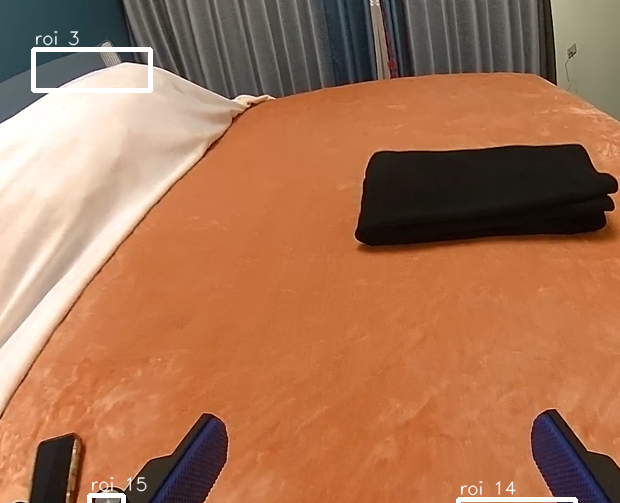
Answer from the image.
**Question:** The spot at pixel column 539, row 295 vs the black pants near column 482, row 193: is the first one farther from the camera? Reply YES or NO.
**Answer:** NO

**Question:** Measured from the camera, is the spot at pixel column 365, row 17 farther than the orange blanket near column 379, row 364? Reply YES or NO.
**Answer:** YES

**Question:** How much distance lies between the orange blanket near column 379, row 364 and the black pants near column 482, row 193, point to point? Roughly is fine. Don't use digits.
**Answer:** Twenty-five centimetres

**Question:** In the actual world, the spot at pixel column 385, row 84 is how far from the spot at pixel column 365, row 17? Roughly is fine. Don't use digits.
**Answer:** Sixty-seven centimetres

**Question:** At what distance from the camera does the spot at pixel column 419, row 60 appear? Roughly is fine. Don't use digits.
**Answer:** One hundred seventy-nine centimetres

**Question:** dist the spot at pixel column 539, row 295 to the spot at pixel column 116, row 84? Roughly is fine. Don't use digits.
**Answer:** One hundred twelve centimetres

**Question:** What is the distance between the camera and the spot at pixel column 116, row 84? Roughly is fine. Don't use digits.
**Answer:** Ninety-two centimetres

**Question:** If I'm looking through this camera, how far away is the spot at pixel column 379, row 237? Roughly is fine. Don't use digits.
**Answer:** Forty-two centimetres

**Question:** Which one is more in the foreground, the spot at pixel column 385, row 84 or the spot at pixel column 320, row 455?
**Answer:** The spot at pixel column 320, row 455

